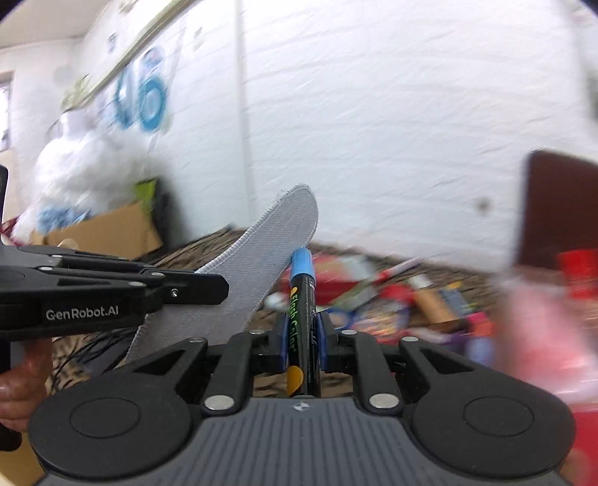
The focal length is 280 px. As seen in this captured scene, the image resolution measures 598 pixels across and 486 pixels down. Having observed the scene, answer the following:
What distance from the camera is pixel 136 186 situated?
69.7 cm

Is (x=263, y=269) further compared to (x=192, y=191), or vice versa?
(x=192, y=191)

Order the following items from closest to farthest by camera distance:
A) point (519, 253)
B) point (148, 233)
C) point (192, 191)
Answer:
1. point (519, 253)
2. point (148, 233)
3. point (192, 191)

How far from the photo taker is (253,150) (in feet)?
1.930

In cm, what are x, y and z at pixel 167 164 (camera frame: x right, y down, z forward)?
(-41.9, -27.5, 75.4)

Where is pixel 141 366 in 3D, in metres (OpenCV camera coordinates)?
(-0.046, 0.033, 0.065)

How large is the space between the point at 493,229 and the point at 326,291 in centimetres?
31.9

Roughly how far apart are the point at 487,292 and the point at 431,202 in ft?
0.610

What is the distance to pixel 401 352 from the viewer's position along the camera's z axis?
83 millimetres

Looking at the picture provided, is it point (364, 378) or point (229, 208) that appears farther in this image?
point (229, 208)

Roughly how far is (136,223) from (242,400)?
0.711 metres

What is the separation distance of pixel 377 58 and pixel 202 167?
0.510m

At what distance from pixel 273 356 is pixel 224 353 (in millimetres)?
17

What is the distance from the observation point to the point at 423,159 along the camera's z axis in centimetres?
42.5

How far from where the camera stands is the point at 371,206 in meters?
0.505

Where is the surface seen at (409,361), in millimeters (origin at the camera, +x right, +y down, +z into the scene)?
(32, 33, 75)

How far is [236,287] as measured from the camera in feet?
0.550

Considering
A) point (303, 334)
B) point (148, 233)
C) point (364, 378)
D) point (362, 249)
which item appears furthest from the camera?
point (148, 233)

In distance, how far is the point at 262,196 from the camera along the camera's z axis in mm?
623

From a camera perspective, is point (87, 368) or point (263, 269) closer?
point (263, 269)

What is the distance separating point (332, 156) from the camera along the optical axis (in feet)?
1.667

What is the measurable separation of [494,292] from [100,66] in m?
1.599

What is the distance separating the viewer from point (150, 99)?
0.700 m
